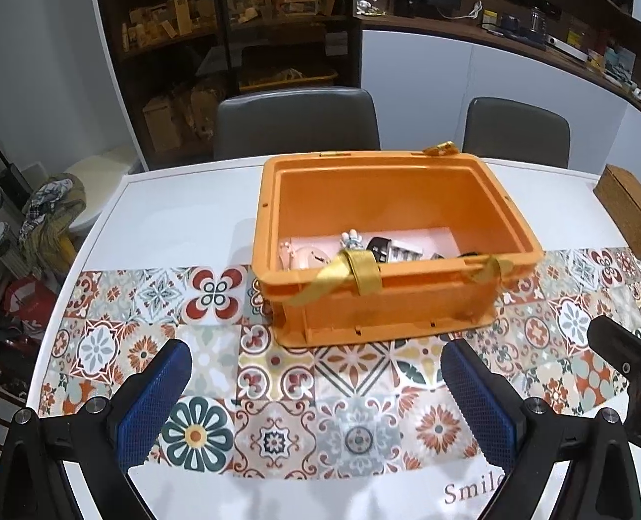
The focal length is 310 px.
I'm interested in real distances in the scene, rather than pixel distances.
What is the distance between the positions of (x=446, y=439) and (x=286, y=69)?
123.1cm

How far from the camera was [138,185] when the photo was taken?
0.59 metres

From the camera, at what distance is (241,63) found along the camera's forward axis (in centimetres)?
112.8

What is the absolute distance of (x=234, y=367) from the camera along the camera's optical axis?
0.34m

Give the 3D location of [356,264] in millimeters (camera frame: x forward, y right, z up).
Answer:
(244, 29, -3)

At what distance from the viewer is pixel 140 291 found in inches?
16.24

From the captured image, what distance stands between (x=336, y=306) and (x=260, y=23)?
94.8cm

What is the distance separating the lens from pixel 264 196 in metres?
0.31

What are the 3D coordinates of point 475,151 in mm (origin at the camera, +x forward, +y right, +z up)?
(627, 370, 256)

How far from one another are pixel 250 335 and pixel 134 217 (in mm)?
368

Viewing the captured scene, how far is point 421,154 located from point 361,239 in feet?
0.50

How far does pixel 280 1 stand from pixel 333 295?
1.09 m

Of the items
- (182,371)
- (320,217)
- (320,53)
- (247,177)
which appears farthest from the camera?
(320,53)

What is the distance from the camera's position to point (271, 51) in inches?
41.97

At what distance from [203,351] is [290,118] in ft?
1.70

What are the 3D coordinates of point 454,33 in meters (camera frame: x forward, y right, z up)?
(0.707, 0.436, 0.725)

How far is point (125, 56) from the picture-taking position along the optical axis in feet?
2.38

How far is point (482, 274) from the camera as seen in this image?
0.829 feet

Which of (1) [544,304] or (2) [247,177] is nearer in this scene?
(1) [544,304]

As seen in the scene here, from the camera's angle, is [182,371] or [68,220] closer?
[182,371]

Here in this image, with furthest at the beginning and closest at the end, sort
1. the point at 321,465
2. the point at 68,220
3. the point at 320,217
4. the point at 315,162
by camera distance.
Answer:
1. the point at 68,220
2. the point at 320,217
3. the point at 315,162
4. the point at 321,465

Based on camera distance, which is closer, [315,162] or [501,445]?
[501,445]

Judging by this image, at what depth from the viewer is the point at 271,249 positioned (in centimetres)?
28.5
